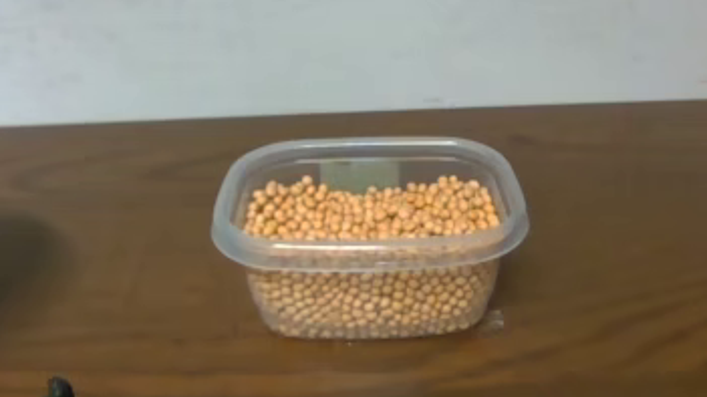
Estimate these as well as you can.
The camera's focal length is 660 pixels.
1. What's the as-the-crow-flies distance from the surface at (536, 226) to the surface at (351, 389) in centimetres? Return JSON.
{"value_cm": 18.9}
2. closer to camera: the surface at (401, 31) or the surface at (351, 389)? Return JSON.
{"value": "surface at (351, 389)"}
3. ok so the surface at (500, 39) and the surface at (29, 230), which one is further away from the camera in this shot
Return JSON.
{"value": "surface at (500, 39)"}
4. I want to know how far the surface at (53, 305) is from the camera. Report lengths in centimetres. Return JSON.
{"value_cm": 39.0}
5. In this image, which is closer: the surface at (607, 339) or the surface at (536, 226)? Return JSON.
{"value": "surface at (607, 339)"}
